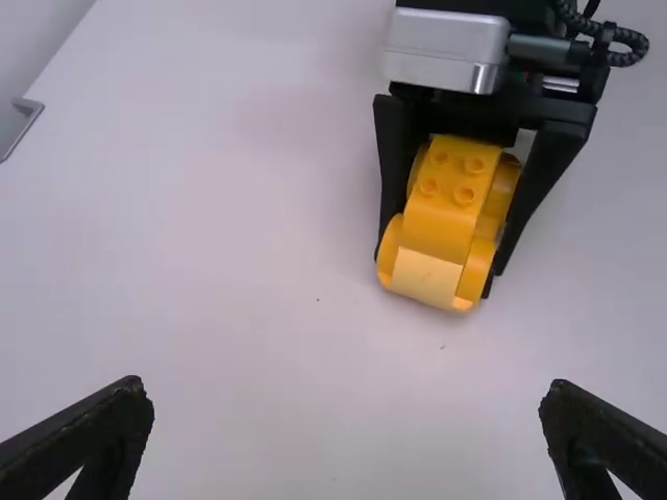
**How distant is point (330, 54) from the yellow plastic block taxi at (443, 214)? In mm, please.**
Close to 196 mm.

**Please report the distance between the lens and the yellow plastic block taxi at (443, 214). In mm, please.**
Looks like 185 mm.

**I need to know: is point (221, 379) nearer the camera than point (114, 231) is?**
yes

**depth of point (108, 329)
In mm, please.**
I'd say 256 mm.

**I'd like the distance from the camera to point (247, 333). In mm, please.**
Around 241 mm.

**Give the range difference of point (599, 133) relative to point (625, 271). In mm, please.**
The gap is 33 mm.

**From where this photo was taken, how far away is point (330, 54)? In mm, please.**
Roughly 315 mm from the viewpoint.

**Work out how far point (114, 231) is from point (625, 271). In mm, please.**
323 mm

